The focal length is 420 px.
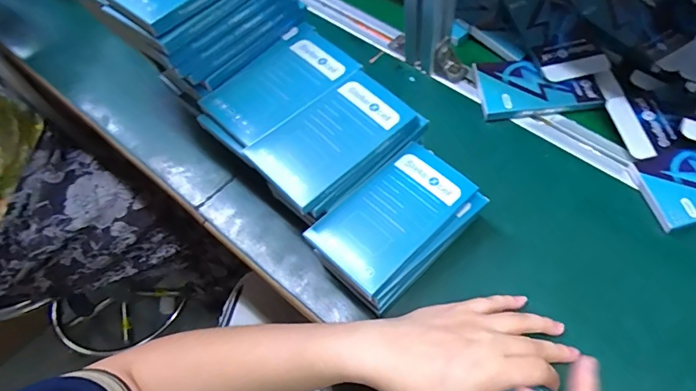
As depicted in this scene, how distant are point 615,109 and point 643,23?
0.148 m

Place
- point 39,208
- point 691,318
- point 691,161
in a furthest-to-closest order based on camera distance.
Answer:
1. point 39,208
2. point 691,161
3. point 691,318

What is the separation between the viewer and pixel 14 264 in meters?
0.624

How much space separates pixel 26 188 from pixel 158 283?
479 millimetres

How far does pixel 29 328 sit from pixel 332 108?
935 mm

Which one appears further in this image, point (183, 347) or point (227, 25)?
point (227, 25)

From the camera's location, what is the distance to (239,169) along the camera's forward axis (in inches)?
17.98

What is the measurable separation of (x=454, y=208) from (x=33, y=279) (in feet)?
2.020

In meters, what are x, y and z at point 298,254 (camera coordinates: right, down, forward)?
(-0.043, 0.055, 0.391)

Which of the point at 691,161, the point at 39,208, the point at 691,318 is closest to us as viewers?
the point at 691,318

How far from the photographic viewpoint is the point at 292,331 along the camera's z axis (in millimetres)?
322

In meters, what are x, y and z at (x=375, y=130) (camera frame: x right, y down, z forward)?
(0.025, -0.054, 0.356)

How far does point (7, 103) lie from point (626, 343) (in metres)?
0.852

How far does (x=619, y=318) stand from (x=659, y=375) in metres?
0.051

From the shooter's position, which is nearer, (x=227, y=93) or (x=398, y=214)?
(x=398, y=214)

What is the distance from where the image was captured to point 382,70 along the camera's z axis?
506mm

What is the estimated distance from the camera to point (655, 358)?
0.304 m

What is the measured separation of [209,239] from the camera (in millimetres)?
722

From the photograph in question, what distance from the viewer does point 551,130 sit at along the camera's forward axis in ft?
1.446

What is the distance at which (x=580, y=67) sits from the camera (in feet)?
1.465

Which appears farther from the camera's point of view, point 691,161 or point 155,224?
point 155,224

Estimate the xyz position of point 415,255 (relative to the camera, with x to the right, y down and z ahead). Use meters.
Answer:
(0.055, 0.048, 0.330)

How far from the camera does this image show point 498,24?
509 millimetres
